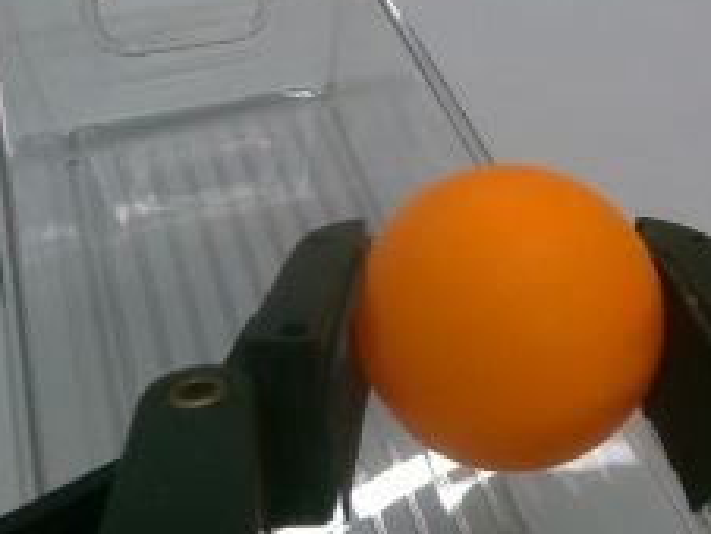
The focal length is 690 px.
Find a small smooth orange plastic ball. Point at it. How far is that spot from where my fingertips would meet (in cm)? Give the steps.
Where the fingertips would meet: at (492, 278), depth ~ 11.4 cm
Small smooth orange plastic ball: at (511, 321), depth ~ 6.9 cm
Forward = object depth - fingertip depth = 6.9 - 11.4 = -4.5 cm
Right of the fingertips ~ -0.2 cm
Down from the fingertips ~ 0.2 cm
Total distance = sqrt(forward**2 + right**2 + down**2) = sqrt((-4.5)**2 + (-0.2)**2 + 0.2**2) = 4.5 cm
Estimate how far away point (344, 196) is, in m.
0.237
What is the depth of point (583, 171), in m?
0.261
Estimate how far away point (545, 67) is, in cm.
29.3
